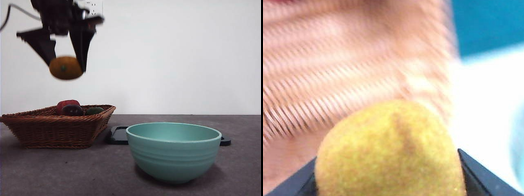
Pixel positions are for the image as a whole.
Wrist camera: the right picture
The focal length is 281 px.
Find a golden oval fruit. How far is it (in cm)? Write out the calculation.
Position in the image: (389, 170)
Edge pixels: (315, 169), (462, 169)
Span in the image = 462 - 315 = 147 px
Actual span ≈ 4.9 cm
Distance = focal length × actual span / span in the image = 281 × 4.9 / 147 = 9.4 cm
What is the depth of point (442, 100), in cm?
21.3
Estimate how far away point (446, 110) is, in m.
0.21
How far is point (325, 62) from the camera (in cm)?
24.9
